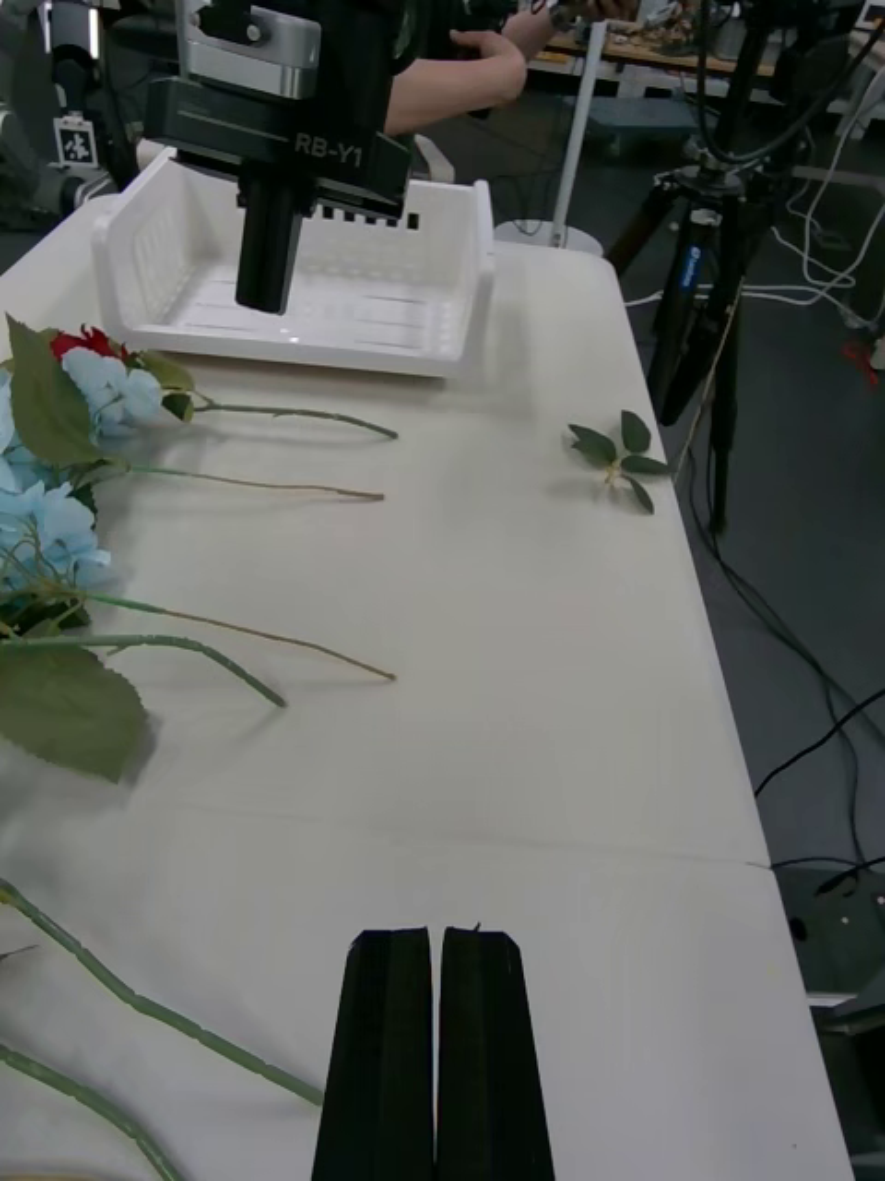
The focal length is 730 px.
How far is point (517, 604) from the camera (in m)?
0.535
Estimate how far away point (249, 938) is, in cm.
36.0
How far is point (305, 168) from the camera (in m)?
0.315
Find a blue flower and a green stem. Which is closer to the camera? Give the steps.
Blue flower: at (35, 536), depth ≈ 46.4 cm
Green stem: at (102, 1109), depth ≈ 30.5 cm
Compare the depths: 30.5 < 46.4
Closer: green stem
